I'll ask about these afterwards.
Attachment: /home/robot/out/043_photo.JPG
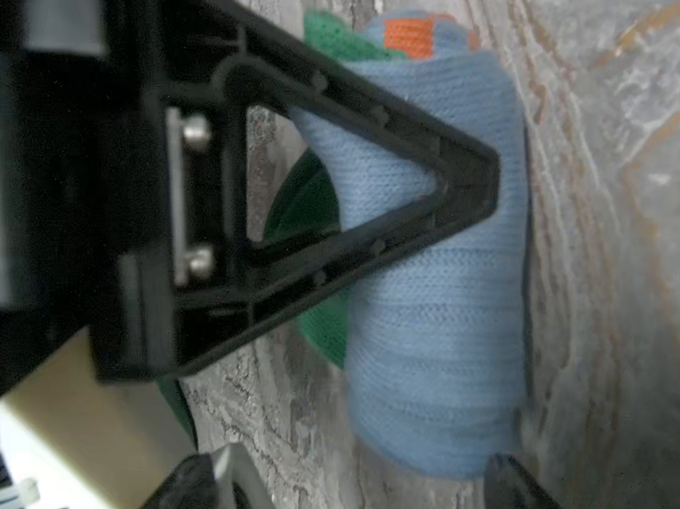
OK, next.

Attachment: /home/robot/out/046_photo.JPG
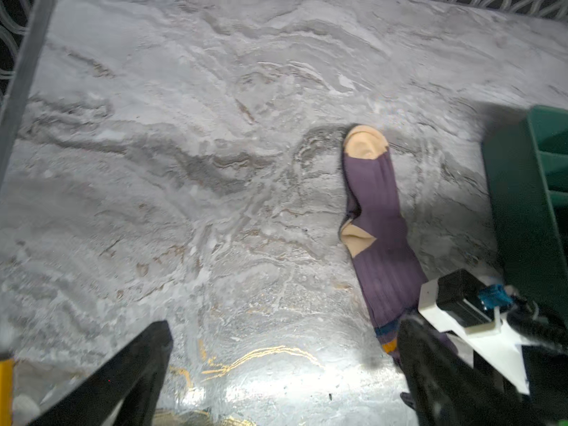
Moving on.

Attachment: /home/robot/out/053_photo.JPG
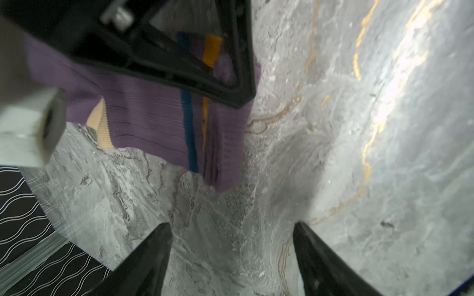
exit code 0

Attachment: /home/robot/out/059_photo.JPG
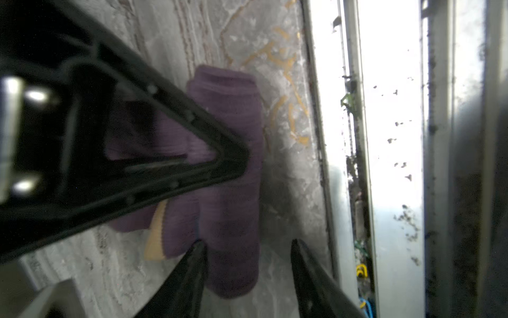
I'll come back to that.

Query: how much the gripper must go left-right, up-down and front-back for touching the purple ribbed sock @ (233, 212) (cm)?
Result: 0.7 left, then 2.4 up, then 0.3 forward
